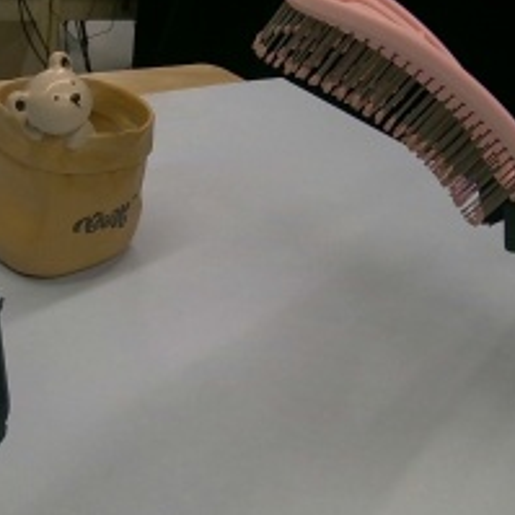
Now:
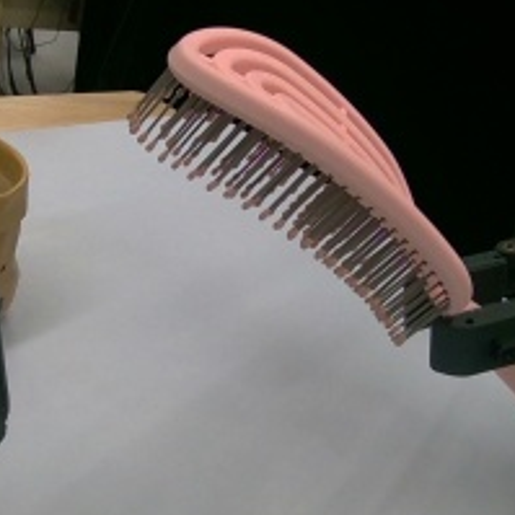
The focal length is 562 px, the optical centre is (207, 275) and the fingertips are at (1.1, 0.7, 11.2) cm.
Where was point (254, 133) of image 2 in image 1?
[359, 46]
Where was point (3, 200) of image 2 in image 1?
[138, 135]
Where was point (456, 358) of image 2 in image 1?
out of view
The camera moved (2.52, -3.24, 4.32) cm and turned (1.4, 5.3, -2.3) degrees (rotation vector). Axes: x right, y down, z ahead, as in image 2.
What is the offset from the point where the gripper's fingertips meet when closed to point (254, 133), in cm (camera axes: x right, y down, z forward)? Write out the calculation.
In image 1: (359, 46)
Lens distortion: small
Without the rotation = (359, 46) rotated by (-1.4, -5.3, 2.3) degrees = (312, 71)
Parallax in y = 71 − 133 = -62 px
Pixels from centre = 71 − 275 = -204 px
Depth = (focal length × move down − pixels from centre × move ahead) / parallax = (562 × (-3.24) − (-204) × 4.32) / (-62) = (-1820.88 − (-881.28)) / (-62) = -939.6 / (-62) = 15.2 cm
Right of the camera = (x − centre x) × depth / focal length = (254 − 207) × 15.2 / 562 = 1.3 cm
Down from the camera = (y − centre y) × depth / focal length = (133 − 275) × 15.2 / 562 = -3.8 cm
Offset = (right, down, depth) − fingertips = (1.3, -3.8, 15.2) − (1.1, 0.7, 11.2) = (0.2, -4.5, 4.0) cm
Between the fingers? no
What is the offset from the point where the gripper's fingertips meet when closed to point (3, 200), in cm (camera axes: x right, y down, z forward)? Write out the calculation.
In image 1: (138, 135)
Lens distortion: small
Without the rotation = (138, 135) rotated by (-1.4, -5.3, 2.3) degrees = (91, 144)
Parallax in x = 91 − 3 = 88 px
Pixels from centre = 91 − 207 = -116 px
Depth = (focal length × move right − pixels from centre × move ahead) / parallax = (562 × 2.52 − (-116) × 4.32) / 88 = (1416.24 − (-501.12)) / 88 = 1917.36 / 88 = 21.8 cm
Right of the camera = (x − centre x) × depth / focal length = (3 − 207) × 21.8 / 562 = -7.9 cm
Down from the camera = (y − centre y) × depth / focal length = (200 − 275) × 21.8 / 562 = -2.9 cm
Offset = (right, down, depth) − fingertips = (-7.9, -2.9, 21.8) − (1.1, 0.7, 11.2) = (-9.0, -3.6, 10.6) cm
Between the fingers? no
